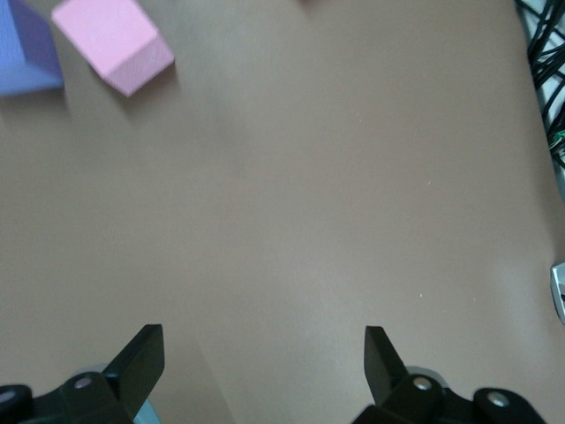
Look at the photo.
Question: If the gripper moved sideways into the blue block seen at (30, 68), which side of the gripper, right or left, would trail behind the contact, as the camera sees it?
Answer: right

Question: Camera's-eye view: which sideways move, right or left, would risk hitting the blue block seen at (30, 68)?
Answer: left

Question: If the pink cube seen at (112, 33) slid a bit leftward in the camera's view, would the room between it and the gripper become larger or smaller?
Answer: larger

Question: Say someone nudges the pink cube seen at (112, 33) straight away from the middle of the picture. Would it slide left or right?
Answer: left

